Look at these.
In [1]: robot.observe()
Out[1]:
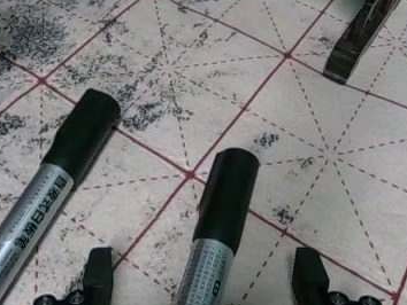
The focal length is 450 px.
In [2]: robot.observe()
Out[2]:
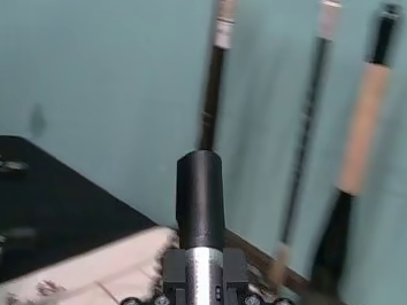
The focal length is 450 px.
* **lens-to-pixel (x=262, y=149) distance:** 49 cm
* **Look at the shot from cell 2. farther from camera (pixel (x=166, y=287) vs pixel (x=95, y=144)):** pixel (x=95, y=144)
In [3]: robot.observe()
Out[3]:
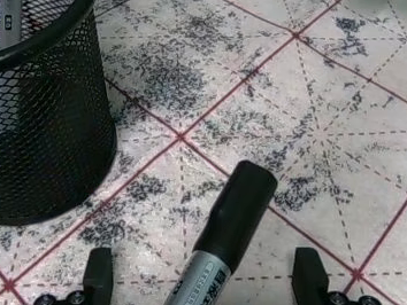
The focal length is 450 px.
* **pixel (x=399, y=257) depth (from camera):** 20 cm
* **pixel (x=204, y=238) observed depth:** 18 cm
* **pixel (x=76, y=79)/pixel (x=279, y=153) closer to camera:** pixel (x=76, y=79)
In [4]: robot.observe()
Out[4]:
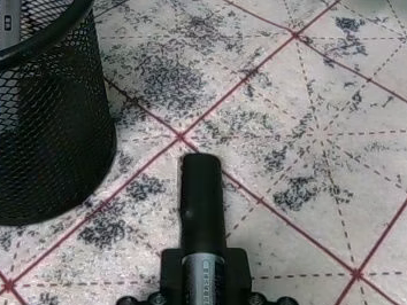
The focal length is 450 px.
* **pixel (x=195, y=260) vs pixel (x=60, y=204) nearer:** pixel (x=195, y=260)
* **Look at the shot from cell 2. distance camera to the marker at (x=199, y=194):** 17 cm
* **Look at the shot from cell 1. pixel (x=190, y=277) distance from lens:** 18 cm
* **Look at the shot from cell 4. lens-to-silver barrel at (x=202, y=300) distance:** 15 cm
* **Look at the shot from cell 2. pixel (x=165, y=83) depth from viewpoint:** 58 cm
